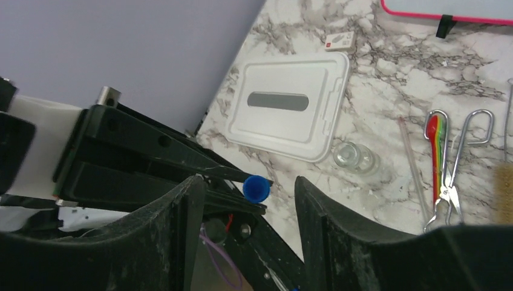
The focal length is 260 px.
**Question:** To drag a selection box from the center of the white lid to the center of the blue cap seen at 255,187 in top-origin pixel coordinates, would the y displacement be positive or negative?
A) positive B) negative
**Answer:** A)

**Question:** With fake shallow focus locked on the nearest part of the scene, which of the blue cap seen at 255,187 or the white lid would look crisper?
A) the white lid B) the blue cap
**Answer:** B)

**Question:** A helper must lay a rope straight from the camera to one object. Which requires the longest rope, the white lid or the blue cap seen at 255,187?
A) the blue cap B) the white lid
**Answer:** B)

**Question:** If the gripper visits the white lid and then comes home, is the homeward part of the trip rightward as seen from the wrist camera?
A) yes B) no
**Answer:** B)

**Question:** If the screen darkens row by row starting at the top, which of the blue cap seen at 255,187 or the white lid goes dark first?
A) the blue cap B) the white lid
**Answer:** B)

